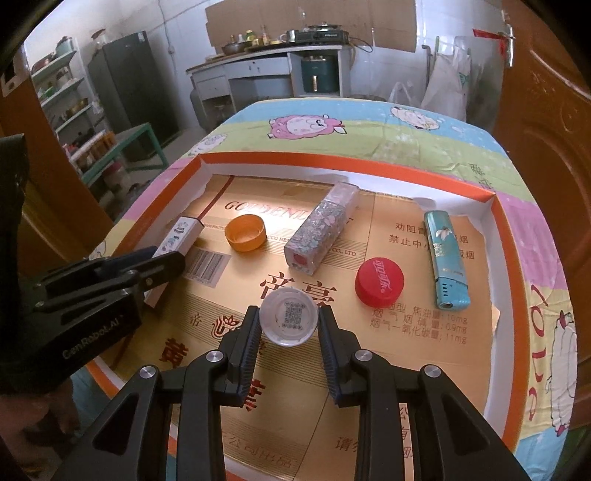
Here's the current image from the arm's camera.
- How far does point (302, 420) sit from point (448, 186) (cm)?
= 19.6
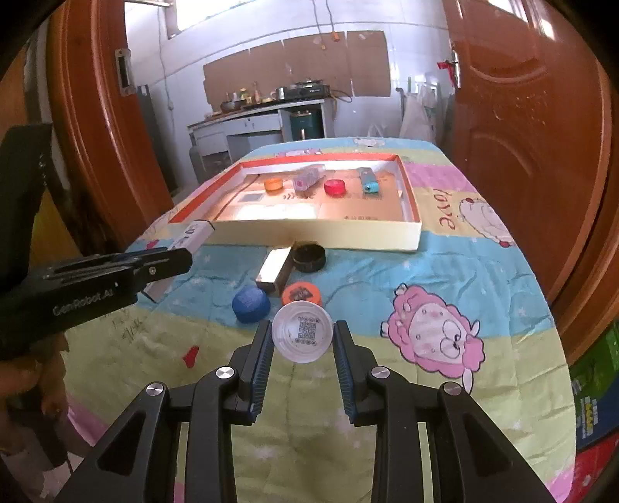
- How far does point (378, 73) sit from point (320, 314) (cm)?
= 220.9
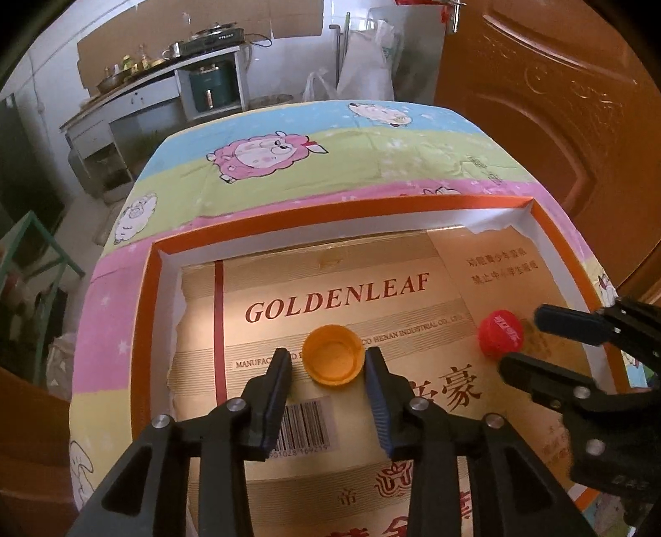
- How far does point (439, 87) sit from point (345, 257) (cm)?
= 89.9
